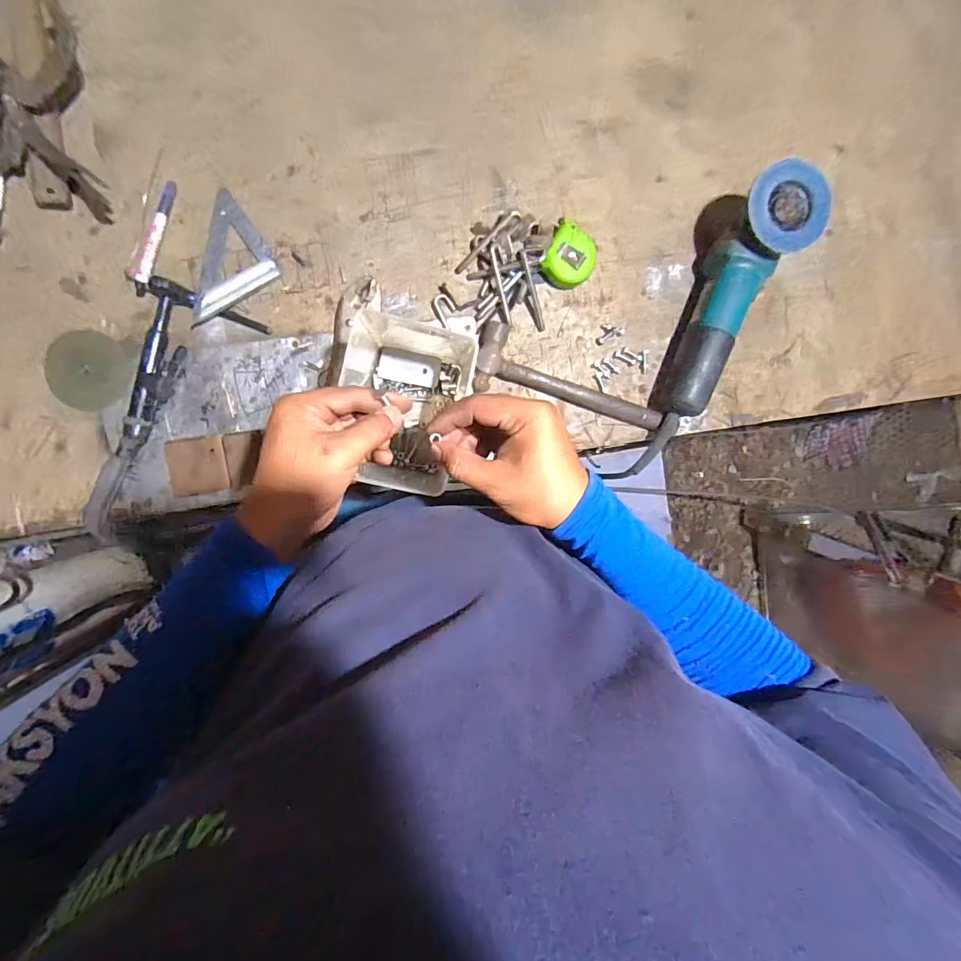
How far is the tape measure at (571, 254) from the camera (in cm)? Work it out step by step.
Opposite edges: (578, 225), (552, 286)
Real span parallel to the image plane ≈ 8.3 cm
Span in the image = √((578 - 552)² + (286 - 225)²) = 66 px
Focal length ≈ 440 px
Depth = focal length × real span / span in the image = 440 × 8.3 / 66 = 55.3 cm
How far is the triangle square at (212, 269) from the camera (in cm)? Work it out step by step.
Opposite edges: (227, 189), (197, 326)
Real span parallel to the image plane ≈ 16.7 cm
Span in the image = √((227 - 197)² + (326 - 189)²) = 140 px
Depth = focal length × real span / span in the image = 440 × 16.7 / 140 = 52.5 cm
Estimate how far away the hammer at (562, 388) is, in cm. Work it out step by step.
Opposite edges: (476, 370), (662, 417)
Real span parallel to the image plane ≈ 25.1 cm
Span in the image = √((662 - 476)² + (417 - 370)²) = 192 px
Depth = focal length × real span / span in the image = 440 × 25.1 / 192 = 57.5 cm
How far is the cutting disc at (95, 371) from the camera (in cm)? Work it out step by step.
Opposite edges: (43, 369), (134, 369)
Real span parallel to the image plane ≈ 11.1 cm
Span in the image = 134 - 43 = 91 px
Depth = focal length × real span / span in the image = 440 × 11.1 / 91 = 53.7 cm
